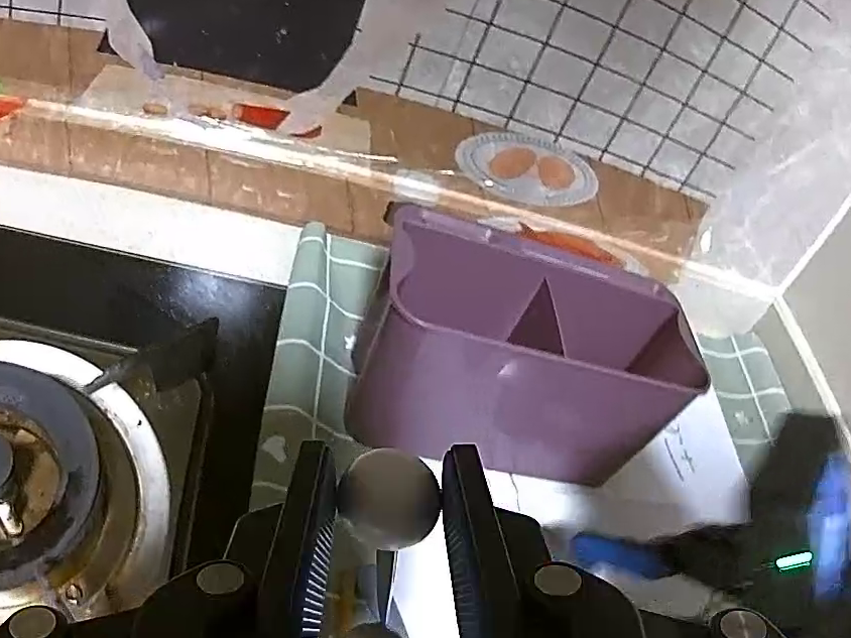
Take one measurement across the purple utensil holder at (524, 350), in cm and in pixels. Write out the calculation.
Physical span ≈ 13.4 cm
Edges: (500, 469), (563, 251)
Apparent span = √((563 - 500)² + (469 - 251)²) = 227 px
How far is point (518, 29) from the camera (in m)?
0.374
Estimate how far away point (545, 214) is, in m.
0.478
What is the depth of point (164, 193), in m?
0.441
